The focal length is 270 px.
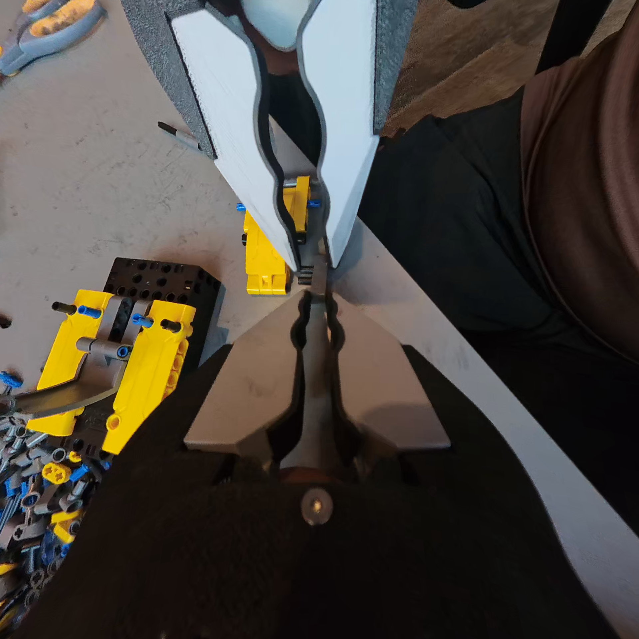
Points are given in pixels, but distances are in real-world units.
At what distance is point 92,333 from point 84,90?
10.01 inches

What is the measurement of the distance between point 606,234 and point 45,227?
0.401 meters

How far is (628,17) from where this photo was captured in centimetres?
17.4

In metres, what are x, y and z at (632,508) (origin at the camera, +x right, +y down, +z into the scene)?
(0.234, 0.141, 0.200)

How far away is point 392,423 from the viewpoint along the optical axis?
2.71 inches

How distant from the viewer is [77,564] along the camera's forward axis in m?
0.046

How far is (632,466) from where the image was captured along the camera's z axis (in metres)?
0.202

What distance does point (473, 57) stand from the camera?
0.995 metres

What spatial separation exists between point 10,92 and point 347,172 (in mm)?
377

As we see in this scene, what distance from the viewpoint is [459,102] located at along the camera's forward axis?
0.961 metres

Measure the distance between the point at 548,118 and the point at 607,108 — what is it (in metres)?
0.076

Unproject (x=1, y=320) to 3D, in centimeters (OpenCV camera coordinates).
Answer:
(-22.2, 0.1, 18.7)

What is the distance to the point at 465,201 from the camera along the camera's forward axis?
249mm

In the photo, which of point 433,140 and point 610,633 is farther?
point 433,140

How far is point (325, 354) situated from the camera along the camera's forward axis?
0.488 feet

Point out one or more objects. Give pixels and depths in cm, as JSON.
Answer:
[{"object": "yellow panel", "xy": [264, 256], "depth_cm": 15.7}, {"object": "thin grey beam", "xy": [318, 276], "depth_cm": 14.7}, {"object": "grey lever", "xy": [104, 352], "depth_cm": 12.6}]

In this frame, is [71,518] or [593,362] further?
[593,362]

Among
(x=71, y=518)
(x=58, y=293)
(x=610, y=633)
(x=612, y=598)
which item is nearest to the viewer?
(x=610, y=633)
